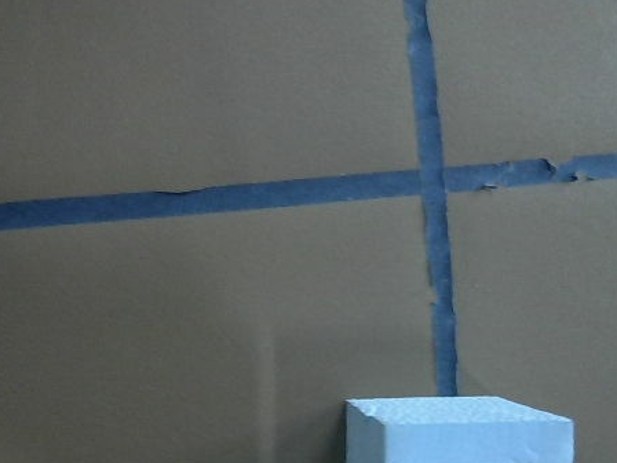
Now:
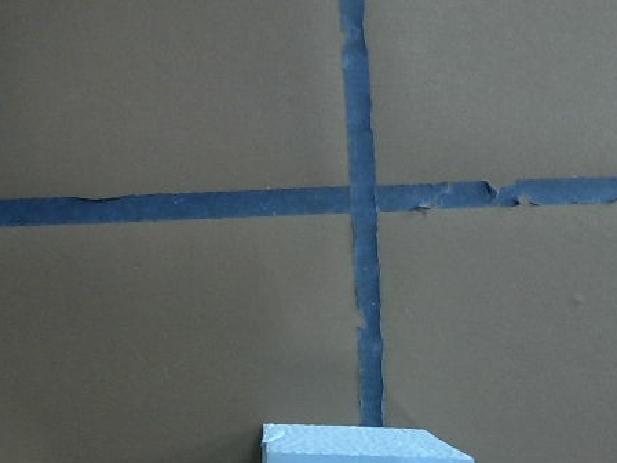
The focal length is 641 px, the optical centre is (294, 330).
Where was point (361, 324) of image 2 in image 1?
[434, 300]
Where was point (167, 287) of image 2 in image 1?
[251, 274]
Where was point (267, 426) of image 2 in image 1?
[350, 402]
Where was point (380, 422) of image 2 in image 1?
[455, 391]
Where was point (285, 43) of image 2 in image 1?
[352, 32]
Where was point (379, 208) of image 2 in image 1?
[447, 189]
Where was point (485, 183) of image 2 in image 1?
[545, 161]
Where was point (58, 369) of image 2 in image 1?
[151, 359]
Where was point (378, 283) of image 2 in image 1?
[449, 260]
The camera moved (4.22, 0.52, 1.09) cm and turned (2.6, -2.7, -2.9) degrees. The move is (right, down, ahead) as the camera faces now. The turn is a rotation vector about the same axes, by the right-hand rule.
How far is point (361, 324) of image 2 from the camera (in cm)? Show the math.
In image 1: (434, 300)
Lens distortion: small
With the camera's turn undone = (434, 300) rotated by (-2.6, 2.7, 2.9) degrees = (466, 337)
Shift in x = 466 − 361 = 105 px
Pixels from centre = 466 − 294 = 172 px
Depth = (focal length × move right − pixels from centre × move ahead) ÷ shift = (641 × 4.22 − 172 × 1.09) ÷ 105 = (2705.02 − 187.48) ÷ 105 = 2517.54 ÷ 105 = 24.0 cm
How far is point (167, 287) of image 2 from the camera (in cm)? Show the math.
In image 1: (251, 274)
Lens distortion: small
With the camera's turn undone = (251, 274) rotated by (-2.6, 2.7, 2.9) degrees = (283, 302)
Shift in x = 283 − 167 = 116 px
Pixels from centre = 283 − 294 = -11 px
Depth = (focal length × move right − pixels from centre × move ahead) ÷ shift = (641 × 4.22 − (-11) × 1.09) ÷ 116 = (2705.02 − (-11.99)) ÷ 116 = 2717.01 ÷ 116 = 23.4 cm
